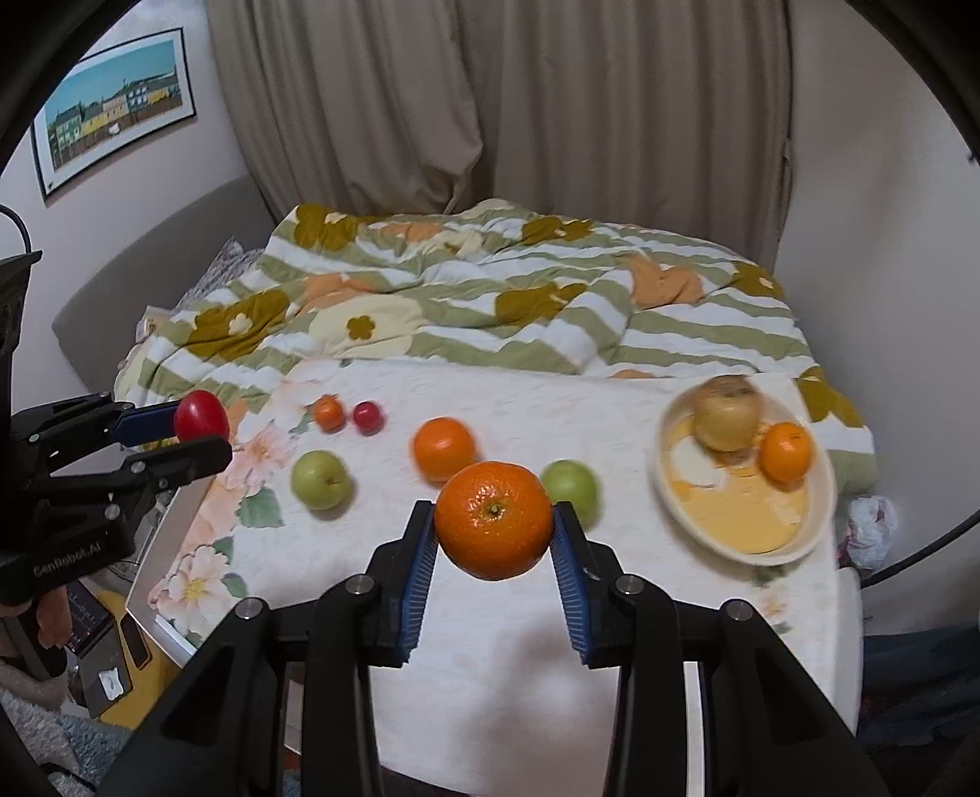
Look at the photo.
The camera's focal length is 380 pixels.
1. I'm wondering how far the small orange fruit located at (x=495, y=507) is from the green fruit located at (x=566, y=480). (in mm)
roughly 178 mm
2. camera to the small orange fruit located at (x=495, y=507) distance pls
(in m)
roughly 0.102 m
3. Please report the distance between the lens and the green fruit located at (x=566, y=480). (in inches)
roughly 10.6 in
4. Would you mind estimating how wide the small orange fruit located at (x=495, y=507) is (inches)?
roughly 1.4 in
